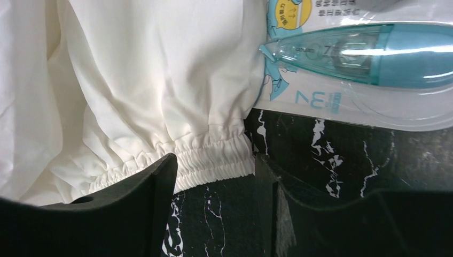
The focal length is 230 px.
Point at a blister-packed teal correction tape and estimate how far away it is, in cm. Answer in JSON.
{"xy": [395, 55], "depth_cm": 10.4}
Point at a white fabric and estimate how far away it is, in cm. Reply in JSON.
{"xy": [131, 75], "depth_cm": 15.9}
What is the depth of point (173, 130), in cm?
16.6
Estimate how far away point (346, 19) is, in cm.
12.2
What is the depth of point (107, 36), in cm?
14.7
